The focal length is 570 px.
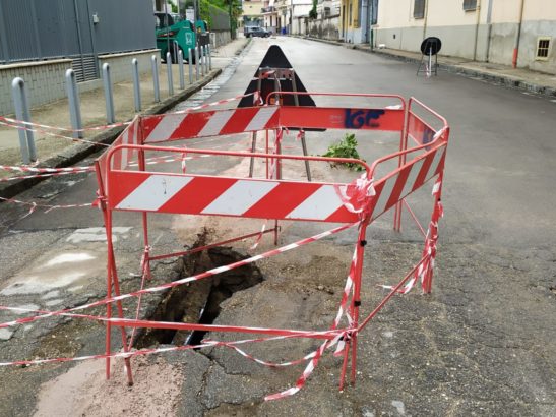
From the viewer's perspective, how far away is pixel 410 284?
11.8 ft

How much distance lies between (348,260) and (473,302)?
1046 millimetres

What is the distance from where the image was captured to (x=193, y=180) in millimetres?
2822

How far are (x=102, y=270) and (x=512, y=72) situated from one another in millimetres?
17013

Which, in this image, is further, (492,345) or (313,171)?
(313,171)

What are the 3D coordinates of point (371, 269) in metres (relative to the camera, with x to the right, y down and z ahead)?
(0.72, 0.47, 4.39)

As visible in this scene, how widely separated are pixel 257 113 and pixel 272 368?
107 inches

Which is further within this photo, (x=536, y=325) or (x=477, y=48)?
(x=477, y=48)

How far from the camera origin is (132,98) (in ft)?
44.7

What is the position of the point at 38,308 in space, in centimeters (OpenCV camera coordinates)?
(-158, 66, 376)

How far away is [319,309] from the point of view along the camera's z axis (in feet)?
12.4

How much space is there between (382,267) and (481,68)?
1747 cm

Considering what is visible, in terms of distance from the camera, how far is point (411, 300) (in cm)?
389

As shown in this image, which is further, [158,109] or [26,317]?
[158,109]

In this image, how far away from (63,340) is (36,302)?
23.1 inches

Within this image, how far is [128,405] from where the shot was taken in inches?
111

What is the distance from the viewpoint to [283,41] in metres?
59.7

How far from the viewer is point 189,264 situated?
466 cm

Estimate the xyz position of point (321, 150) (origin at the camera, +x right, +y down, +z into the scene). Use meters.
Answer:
(0.65, -0.87, 8.49)

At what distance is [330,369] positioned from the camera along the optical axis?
3098 millimetres

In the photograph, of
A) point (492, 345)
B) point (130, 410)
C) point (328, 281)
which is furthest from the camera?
point (328, 281)

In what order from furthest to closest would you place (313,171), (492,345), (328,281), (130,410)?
(313,171) > (328,281) > (492,345) > (130,410)

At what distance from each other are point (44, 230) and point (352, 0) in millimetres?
46497
